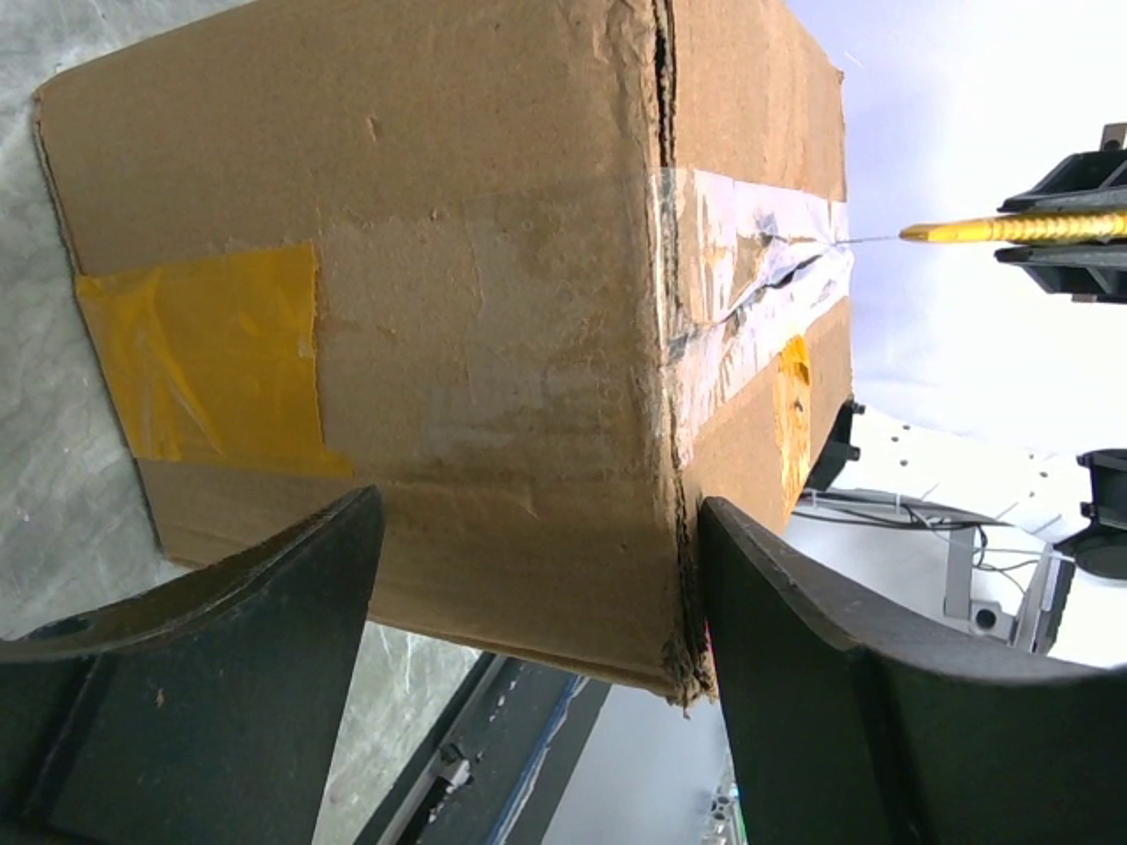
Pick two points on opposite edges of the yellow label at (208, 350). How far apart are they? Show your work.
True size ≈ 5.3 cm
Edges: (196, 260), (225, 464)
Apparent size = √((225 - 196)² + (464 - 260)²) = 206 px
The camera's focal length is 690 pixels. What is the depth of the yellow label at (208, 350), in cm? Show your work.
Depth = focal length · true size / apparent size = 690 · 5.3 / 206 = 17.8 cm
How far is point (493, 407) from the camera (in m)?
0.133
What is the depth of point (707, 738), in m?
0.789
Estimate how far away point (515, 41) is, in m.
0.112
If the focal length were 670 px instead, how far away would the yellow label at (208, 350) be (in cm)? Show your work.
Depth = focal length · true size / apparent size = 670 · 5.3 / 206 = 17.2 cm
